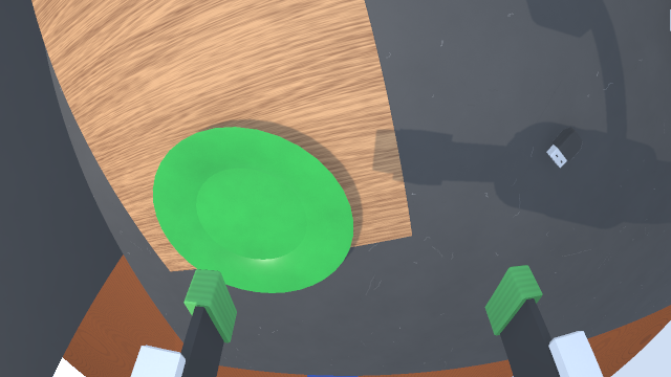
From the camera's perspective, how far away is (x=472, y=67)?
176mm

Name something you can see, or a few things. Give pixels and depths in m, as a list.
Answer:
- plate (253,209): 0.239 m

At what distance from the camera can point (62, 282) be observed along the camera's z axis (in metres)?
0.44

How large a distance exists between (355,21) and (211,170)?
0.477 feet

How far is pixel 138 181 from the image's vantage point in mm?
233

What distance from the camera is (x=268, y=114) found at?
200 millimetres

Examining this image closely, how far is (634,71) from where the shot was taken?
0.516ft

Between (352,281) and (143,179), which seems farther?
(352,281)

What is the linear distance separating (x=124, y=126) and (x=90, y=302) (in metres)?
0.59

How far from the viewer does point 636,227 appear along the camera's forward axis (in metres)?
0.25

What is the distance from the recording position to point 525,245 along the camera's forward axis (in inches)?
10.26

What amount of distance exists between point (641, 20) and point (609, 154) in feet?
0.41

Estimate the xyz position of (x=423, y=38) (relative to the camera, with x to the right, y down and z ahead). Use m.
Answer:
(0.054, -0.092, 0.169)

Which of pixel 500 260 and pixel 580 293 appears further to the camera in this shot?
pixel 580 293

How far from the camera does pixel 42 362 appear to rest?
1.093 ft

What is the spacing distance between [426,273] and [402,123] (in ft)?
0.51

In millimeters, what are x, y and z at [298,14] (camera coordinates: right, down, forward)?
(-22, -104, 163)

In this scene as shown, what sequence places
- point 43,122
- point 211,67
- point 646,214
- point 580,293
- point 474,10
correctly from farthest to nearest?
point 43,122 → point 580,293 → point 646,214 → point 211,67 → point 474,10
